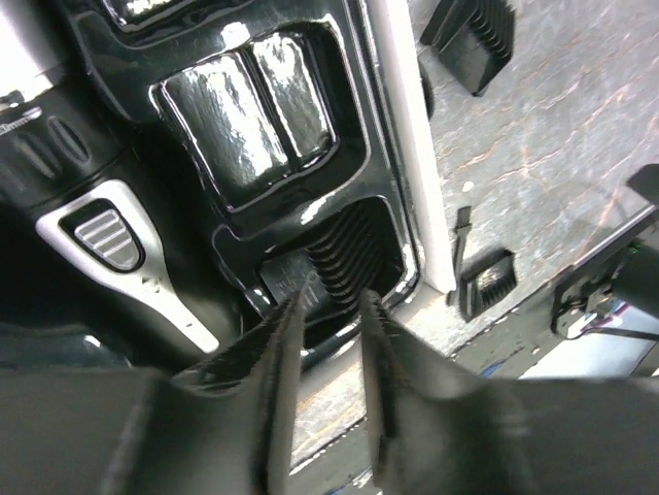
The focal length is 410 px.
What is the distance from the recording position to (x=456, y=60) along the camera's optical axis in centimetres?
19.4

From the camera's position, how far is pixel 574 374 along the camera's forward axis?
1.717 feet

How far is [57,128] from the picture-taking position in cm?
9.2

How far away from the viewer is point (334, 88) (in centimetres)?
12.3

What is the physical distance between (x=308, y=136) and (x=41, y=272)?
0.280ft

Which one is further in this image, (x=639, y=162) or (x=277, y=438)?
(x=639, y=162)

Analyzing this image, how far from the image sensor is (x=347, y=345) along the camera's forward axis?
173mm

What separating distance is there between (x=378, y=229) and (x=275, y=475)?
3.85 inches

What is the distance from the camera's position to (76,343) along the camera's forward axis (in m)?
0.115

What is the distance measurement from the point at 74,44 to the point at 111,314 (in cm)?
7.4

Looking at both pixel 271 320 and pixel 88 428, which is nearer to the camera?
pixel 88 428

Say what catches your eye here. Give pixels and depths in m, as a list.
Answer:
- comb attachment (350, 249): 0.157 m

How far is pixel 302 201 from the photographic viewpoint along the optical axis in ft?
0.440

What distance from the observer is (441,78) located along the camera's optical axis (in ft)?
0.678

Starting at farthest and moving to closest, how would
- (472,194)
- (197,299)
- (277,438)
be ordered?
(472,194) → (197,299) → (277,438)

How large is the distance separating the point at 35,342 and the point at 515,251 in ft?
1.013

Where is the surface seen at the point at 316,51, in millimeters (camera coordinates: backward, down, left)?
(-115, -57, 5)

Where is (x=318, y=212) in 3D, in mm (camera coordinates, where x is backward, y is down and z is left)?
(-138, -12, 6)
